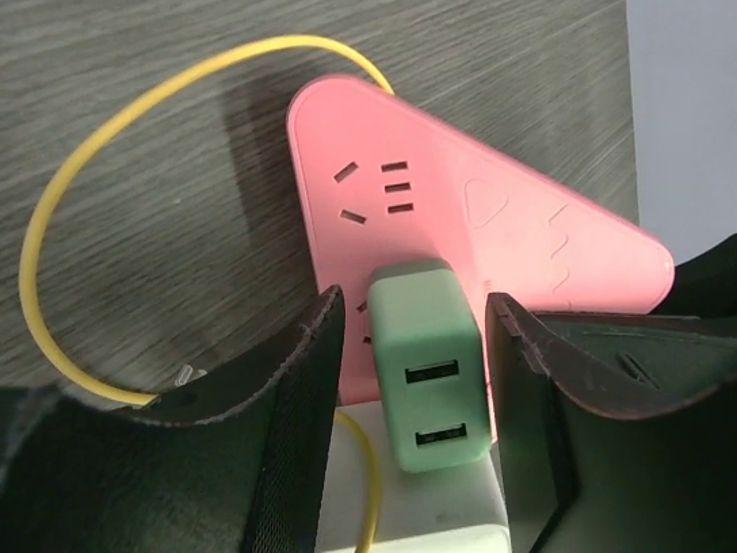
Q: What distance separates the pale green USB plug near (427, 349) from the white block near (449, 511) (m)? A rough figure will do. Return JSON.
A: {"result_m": 0.04}
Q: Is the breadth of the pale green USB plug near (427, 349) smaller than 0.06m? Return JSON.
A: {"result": true}
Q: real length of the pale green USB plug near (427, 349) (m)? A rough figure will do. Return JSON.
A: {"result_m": 0.05}
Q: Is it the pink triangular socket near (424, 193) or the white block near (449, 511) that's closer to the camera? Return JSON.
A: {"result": "white block"}
